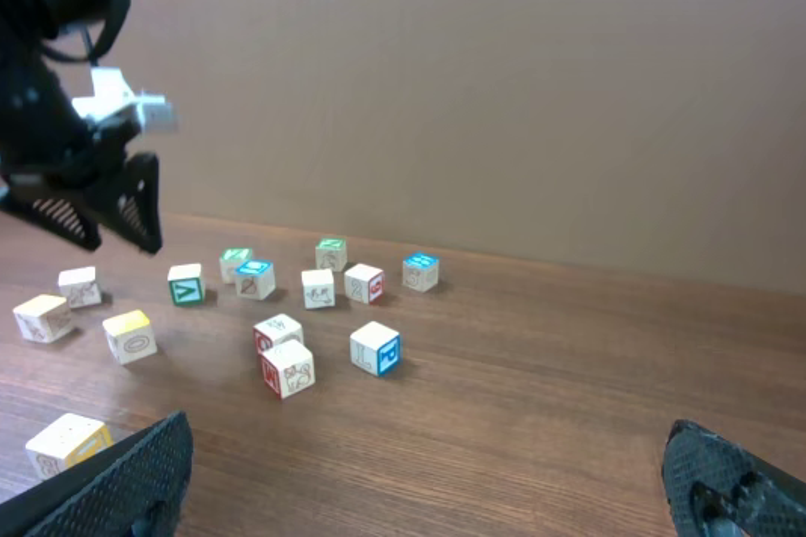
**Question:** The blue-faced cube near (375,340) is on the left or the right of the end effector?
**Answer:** left

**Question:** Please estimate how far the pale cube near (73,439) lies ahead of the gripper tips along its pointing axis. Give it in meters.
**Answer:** 0.147m

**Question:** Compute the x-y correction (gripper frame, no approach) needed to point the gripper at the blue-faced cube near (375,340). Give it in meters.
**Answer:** left 0.045m and down 0.151m

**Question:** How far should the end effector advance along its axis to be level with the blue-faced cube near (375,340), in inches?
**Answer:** 10.4in

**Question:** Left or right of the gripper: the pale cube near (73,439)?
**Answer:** left

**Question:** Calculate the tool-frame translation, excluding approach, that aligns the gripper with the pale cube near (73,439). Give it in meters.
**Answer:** left 0.214m and down 0.146m

